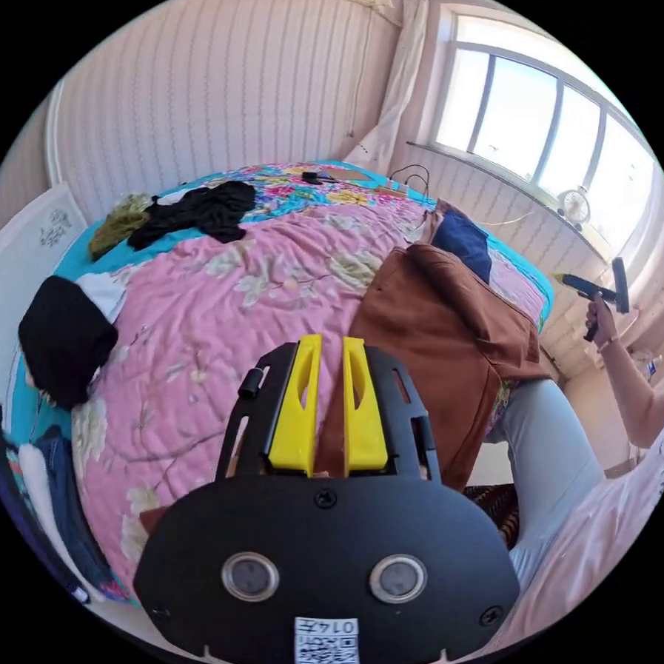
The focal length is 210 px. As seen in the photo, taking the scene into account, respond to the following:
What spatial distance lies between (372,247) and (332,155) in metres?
1.806

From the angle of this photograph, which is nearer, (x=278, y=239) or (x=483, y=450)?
(x=278, y=239)

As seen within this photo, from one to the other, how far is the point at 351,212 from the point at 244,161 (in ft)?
4.392

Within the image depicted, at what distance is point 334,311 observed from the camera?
0.458m

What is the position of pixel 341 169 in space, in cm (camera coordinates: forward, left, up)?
(140.3, -7.8, 133.0)

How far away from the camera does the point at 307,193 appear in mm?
919

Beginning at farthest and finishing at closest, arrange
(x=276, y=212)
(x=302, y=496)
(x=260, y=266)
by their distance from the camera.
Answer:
(x=276, y=212) → (x=260, y=266) → (x=302, y=496)

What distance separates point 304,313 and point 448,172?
199.2cm

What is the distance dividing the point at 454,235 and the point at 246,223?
769 mm

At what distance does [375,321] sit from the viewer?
0.432m

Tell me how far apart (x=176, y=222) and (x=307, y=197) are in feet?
1.994

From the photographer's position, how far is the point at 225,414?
285mm

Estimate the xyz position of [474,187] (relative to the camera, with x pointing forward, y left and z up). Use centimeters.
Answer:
(126.0, -119.5, 122.0)

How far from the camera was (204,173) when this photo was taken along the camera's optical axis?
120.2 centimetres

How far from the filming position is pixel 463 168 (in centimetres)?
123.3

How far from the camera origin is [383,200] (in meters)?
1.000

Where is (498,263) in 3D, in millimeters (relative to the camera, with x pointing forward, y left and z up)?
(719, -736, 303)

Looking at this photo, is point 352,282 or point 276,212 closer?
point 352,282

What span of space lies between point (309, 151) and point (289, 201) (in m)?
1.276

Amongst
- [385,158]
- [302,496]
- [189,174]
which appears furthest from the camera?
[385,158]

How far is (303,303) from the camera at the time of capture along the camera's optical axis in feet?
1.513

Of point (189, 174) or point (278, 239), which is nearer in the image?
point (278, 239)

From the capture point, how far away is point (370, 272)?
1.799 feet
